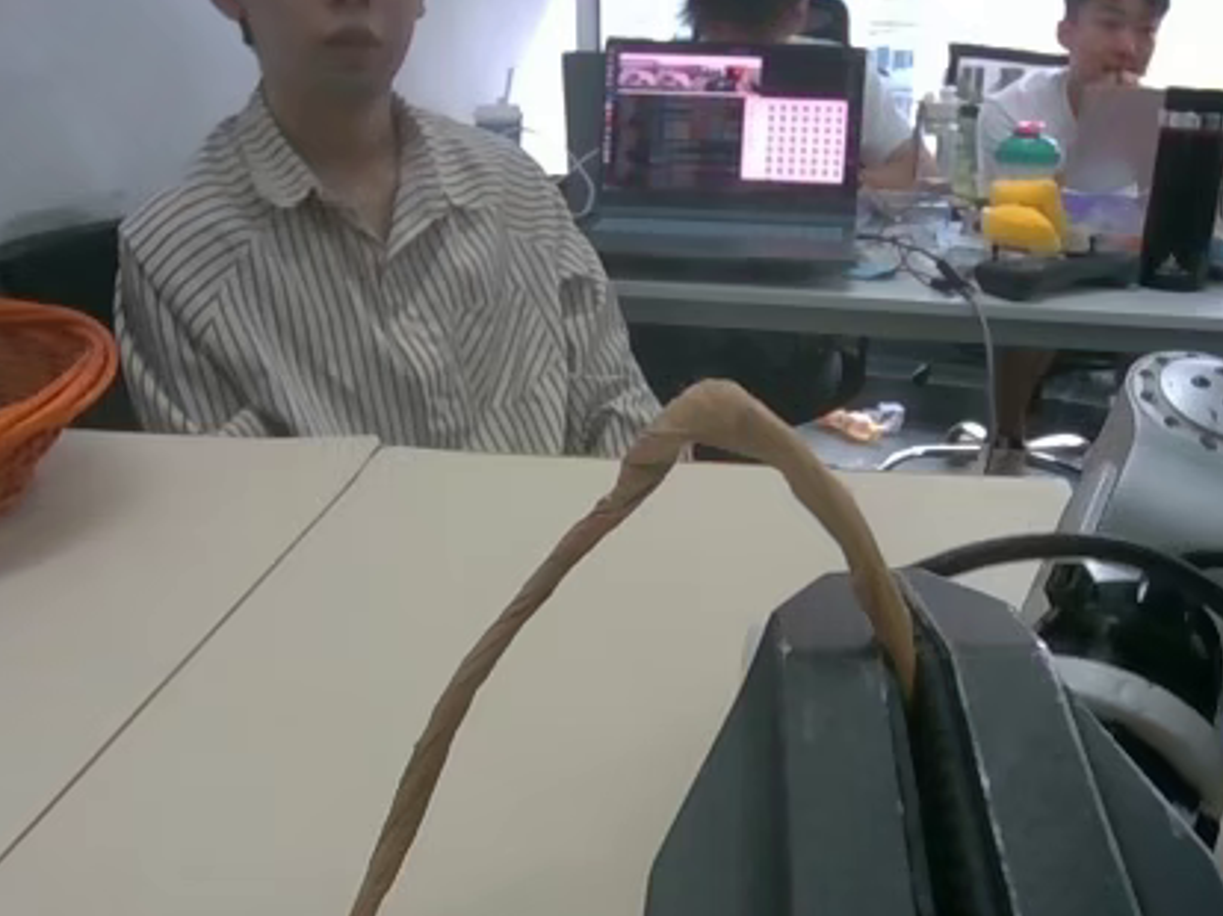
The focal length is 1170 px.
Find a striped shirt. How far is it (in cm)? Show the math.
Pixel: (462, 332)
Edges: (123, 257), (607, 285)
Apparent size = √((607 - 123)² + (285 - 257)²) = 485 px
Physical size ≈ 41.4 cm
Distance = focal length × physical size / apparent size = 1170 × 41.4 / 485 = 99.9 cm
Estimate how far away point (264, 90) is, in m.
0.941
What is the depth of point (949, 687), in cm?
7.5
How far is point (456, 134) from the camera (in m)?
1.052
